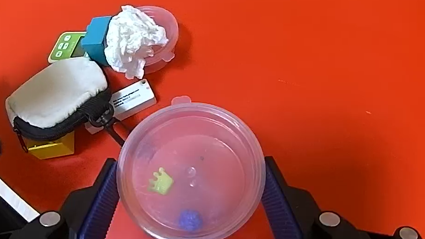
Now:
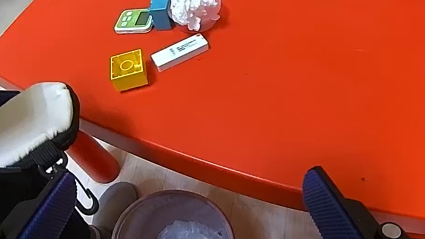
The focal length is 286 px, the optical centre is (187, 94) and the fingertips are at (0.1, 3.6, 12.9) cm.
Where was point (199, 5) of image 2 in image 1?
[140, 45]
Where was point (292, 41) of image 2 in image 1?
[276, 95]
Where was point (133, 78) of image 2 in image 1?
[52, 149]
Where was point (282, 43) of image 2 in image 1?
[261, 98]
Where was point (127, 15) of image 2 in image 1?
[64, 40]
